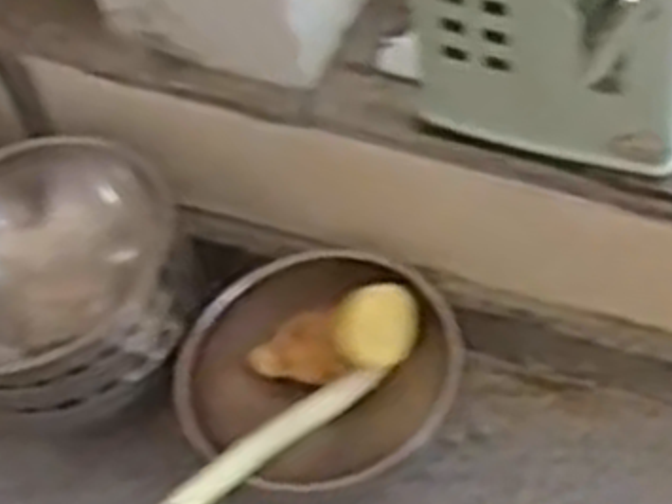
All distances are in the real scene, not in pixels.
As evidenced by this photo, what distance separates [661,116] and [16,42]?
37.1cm

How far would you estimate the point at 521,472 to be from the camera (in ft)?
2.56

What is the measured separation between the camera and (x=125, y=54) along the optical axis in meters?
0.79

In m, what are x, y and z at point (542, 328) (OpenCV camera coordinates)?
(0.117, 0.045, 0.792)

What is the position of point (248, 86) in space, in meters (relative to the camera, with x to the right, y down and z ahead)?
(-0.046, -0.090, 0.764)

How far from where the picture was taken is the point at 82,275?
2.654 feet

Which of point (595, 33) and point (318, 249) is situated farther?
point (318, 249)

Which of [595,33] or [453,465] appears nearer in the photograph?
[595,33]

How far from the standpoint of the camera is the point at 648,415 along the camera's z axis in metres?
0.79

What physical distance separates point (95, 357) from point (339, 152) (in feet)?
0.57

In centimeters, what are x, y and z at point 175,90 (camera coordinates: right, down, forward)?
(-8.5, -8.8, 77.5)

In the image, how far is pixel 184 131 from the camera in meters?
0.81

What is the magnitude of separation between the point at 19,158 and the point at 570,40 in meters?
0.33

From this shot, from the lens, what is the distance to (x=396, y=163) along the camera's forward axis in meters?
0.81

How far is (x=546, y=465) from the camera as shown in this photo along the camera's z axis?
0.79 metres

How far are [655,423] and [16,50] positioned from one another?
418 mm

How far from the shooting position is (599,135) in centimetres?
67.5

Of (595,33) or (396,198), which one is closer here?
(595,33)

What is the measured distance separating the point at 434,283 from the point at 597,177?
153 mm

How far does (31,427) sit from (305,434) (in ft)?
0.53

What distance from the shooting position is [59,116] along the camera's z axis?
0.85 meters
